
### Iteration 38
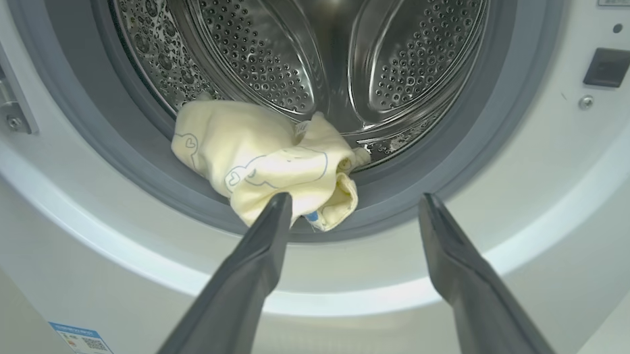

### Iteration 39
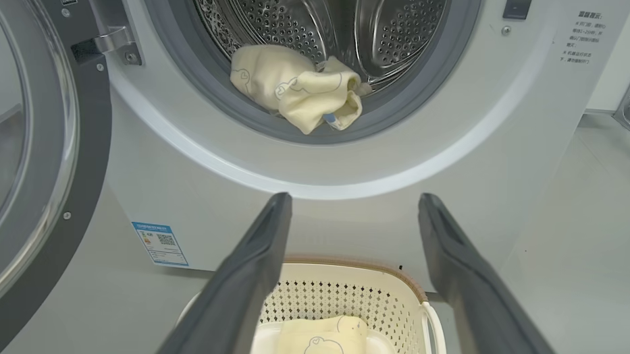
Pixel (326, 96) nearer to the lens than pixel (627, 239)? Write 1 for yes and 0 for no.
1
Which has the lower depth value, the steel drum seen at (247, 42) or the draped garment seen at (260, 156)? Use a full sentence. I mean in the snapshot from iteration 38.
When the steel drum seen at (247, 42) and the draped garment seen at (260, 156) are compared by distance to the camera, the closer is the draped garment.
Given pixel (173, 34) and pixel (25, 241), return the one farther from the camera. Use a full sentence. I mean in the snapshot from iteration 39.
Of the pair pixel (173, 34) and pixel (25, 241), the one farther out is pixel (173, 34).
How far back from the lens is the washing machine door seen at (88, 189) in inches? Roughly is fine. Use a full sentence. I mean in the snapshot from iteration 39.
The washing machine door seen at (88, 189) sits 14 in from the camera.
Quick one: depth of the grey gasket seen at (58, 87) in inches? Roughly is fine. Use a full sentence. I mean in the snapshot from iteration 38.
In camera coordinates, the grey gasket seen at (58, 87) has a depth of 9 in.
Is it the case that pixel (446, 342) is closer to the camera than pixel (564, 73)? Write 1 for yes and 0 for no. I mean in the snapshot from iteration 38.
0
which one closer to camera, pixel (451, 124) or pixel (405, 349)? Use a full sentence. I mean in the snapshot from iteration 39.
Of pixel (451, 124) and pixel (405, 349), the lower depth value goes to pixel (451, 124).
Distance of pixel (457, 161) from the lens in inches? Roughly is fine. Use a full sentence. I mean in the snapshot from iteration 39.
The range from the camera to pixel (457, 161) is 14 in.
